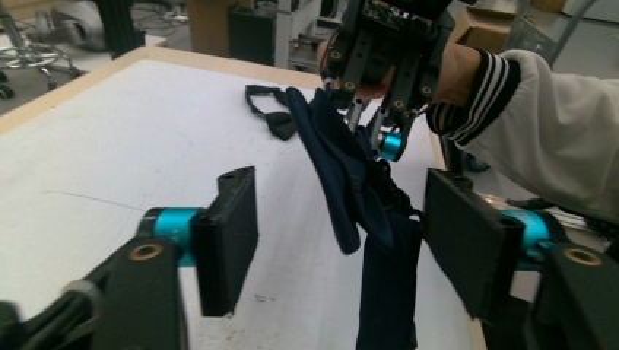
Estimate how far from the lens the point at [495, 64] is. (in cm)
27.1 centimeters
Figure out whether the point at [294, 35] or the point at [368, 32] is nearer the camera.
the point at [368, 32]
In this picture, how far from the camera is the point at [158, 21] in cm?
271.7 centimeters
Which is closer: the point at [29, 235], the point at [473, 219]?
the point at [473, 219]
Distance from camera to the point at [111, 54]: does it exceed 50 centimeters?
yes
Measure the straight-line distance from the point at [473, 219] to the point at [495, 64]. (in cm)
25.1 centimeters
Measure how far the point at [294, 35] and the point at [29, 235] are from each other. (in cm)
206.5 centimeters
